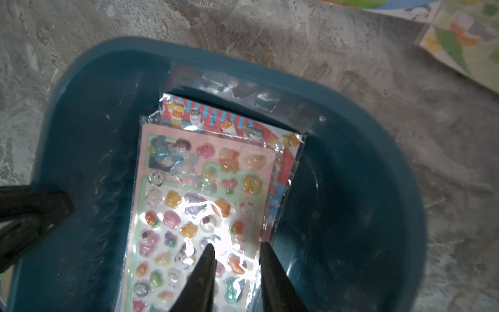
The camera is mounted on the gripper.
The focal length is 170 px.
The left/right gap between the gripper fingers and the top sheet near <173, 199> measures 3.8 cm left.
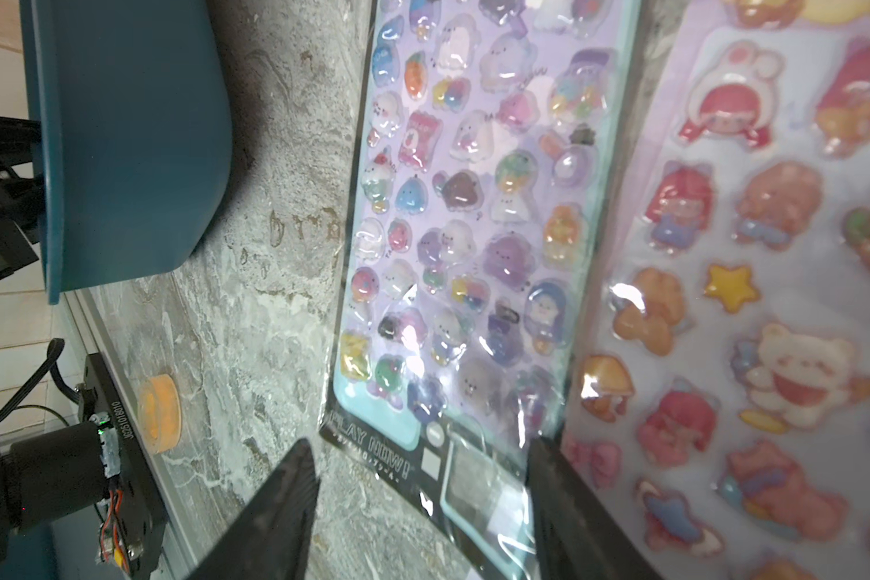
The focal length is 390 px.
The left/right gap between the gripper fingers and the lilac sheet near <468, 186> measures 1.2 cm right.
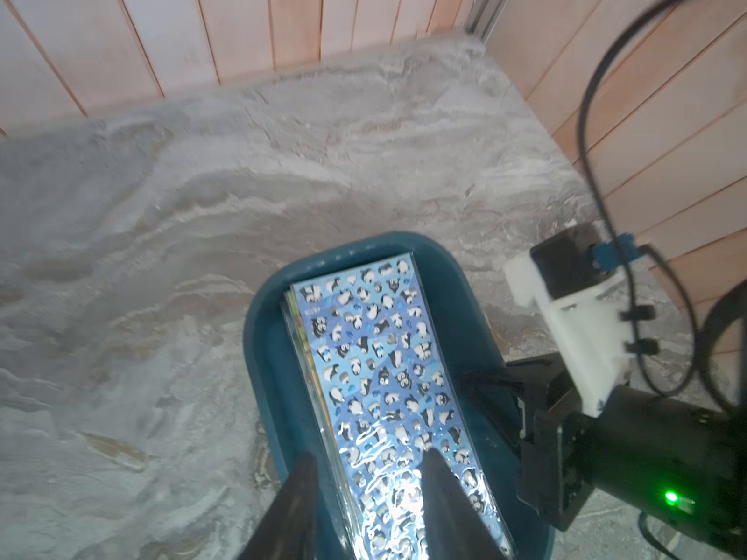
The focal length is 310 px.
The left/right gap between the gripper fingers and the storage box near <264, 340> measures 7.3 cm left.
